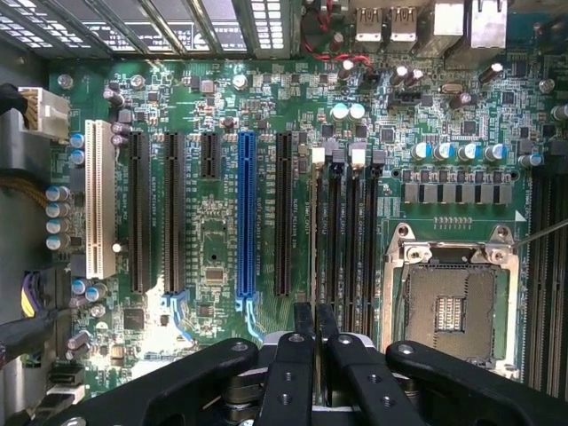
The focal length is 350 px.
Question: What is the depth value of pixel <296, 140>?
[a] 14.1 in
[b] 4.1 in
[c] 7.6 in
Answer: [c] 7.6 in

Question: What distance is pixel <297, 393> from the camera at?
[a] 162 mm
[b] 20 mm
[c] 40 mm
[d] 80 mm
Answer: [d] 80 mm

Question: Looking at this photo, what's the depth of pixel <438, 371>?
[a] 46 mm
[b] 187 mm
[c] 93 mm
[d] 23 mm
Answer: [c] 93 mm

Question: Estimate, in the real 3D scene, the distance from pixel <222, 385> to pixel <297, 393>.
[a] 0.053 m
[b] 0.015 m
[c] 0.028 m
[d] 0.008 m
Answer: [c] 0.028 m

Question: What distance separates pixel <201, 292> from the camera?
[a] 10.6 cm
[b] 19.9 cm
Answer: [b] 19.9 cm

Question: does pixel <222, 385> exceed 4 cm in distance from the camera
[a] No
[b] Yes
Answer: [b] Yes

